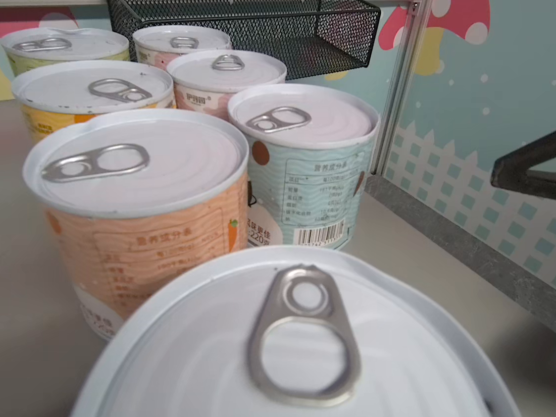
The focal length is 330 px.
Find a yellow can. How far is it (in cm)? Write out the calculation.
Position in the image: (68, 92)
Endpoints: (22, 108), (164, 71)
Size in the image = √((164 - 22)² + (108 - 71)²) = 147 px
Real size ≈ 7.5 cm
Distance from the camera = focal length · real size / size in the image = 330 · 7.5 / 147 = 16.8 cm
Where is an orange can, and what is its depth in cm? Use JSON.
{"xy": [137, 179], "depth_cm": 11.1}
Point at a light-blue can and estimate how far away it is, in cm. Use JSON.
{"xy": [308, 128], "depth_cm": 15.6}
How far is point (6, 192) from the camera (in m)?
0.199
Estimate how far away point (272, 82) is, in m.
0.194
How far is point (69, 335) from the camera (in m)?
0.132
